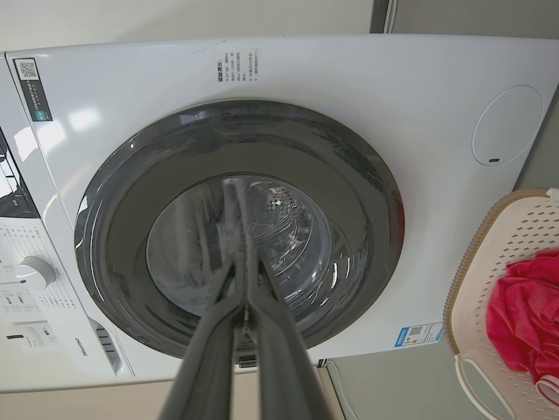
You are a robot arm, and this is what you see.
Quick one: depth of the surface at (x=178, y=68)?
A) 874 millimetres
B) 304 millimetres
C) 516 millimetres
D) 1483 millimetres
B
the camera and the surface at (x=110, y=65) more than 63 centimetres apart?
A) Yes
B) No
B
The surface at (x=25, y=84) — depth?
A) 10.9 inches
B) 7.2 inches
A
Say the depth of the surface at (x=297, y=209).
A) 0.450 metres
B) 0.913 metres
A
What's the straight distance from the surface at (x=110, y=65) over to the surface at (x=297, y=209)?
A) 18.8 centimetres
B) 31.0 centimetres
B
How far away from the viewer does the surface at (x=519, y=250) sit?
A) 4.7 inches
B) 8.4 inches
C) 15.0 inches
C
